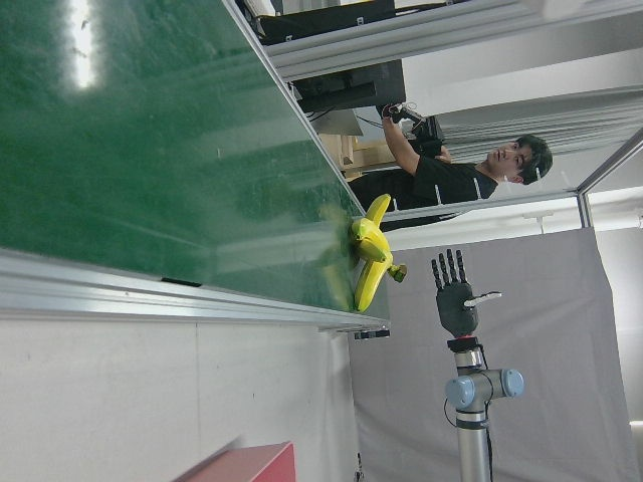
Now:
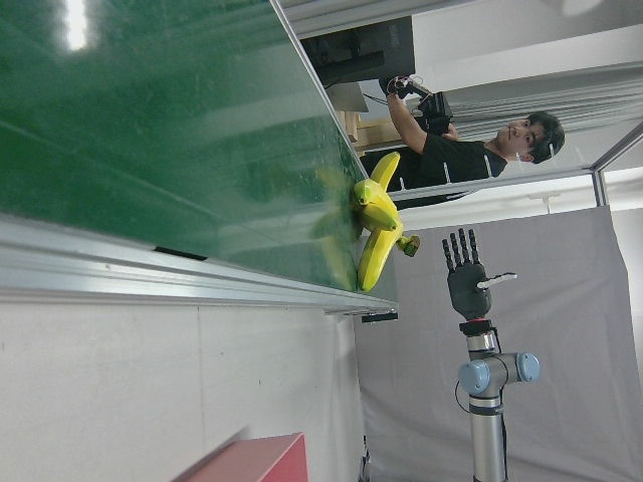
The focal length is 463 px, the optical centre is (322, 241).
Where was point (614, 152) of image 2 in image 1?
[597, 174]
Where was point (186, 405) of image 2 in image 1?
[184, 414]
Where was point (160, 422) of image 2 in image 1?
[160, 428]
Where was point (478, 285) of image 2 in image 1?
[465, 304]
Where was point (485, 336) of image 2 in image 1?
[472, 353]
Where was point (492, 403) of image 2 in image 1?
[478, 417]
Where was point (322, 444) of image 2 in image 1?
[314, 457]
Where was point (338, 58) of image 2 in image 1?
[332, 88]
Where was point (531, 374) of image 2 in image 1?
[516, 389]
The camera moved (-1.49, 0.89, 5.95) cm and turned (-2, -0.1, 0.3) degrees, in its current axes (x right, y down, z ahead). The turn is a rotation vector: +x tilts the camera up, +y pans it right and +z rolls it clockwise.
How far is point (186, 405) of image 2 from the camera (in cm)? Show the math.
In image 1: (184, 414)
Lens distortion: small
With the camera's turn undone = (184, 414) rotated by (2, 0.1, -0.3) degrees = (187, 396)
Shift in y = 396 - 405 = -9 px, too small to triangulate
Depth by eye ≈ 58.0 cm
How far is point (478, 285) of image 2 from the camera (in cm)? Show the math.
In image 1: (465, 304)
Lens distortion: small
With the camera's turn undone = (465, 304) rotated by (2, 0.1, -0.3) degrees = (466, 287)
Shift in x = 466 - 478 = -12 px
Pixels from centre = 466 - 322 = 144 px
Depth = (focal length * move right - pixels from centre * move ahead) / shift = (463 * (-1.49) - 144 * 5.95) / (-12) = (-689.87 - 856.8) / (-12) = -1546.67 / (-12) = 128.9 cm
